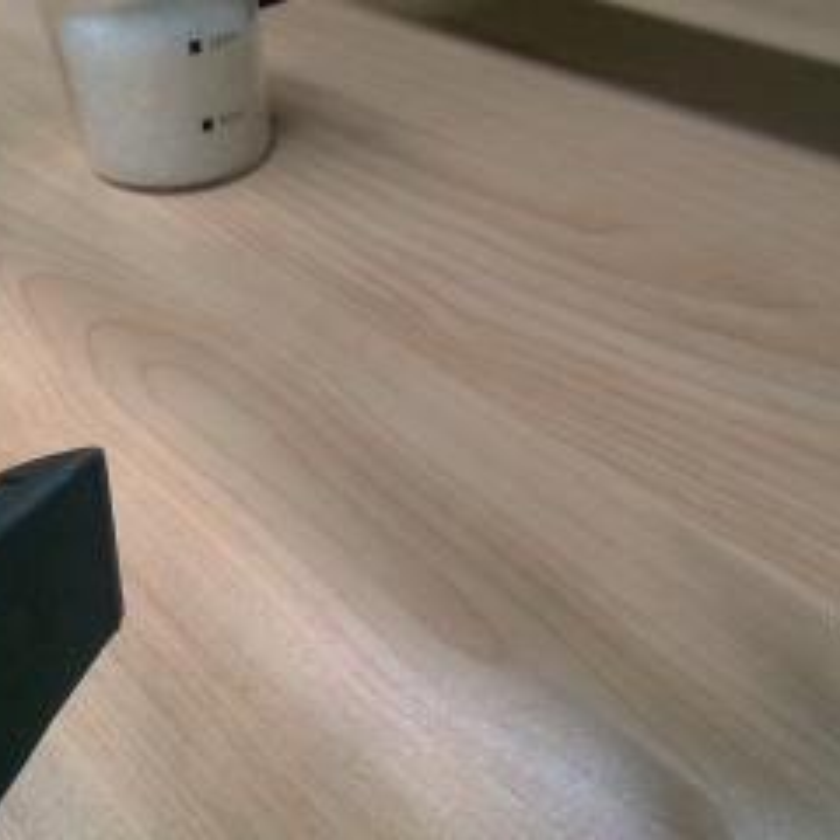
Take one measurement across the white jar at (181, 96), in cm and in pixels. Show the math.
Physical size ≈ 8.1 cm
Edges: (68, 96), (267, 96)
Size in the image = 267 − 68 = 199 px
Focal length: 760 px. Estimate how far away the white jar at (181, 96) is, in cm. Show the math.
Depth = focal length × physical size ÷ size in the image = 760 × 8.1 ÷ 199 = 30.9 cm
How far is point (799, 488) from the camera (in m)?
0.21
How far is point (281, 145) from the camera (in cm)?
34.9
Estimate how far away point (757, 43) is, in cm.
43.9
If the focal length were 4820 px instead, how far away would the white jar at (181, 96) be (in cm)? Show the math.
Depth = focal length × physical size ÷ size in the image = 4820 × 8.1 ÷ 199 = 196.2 cm
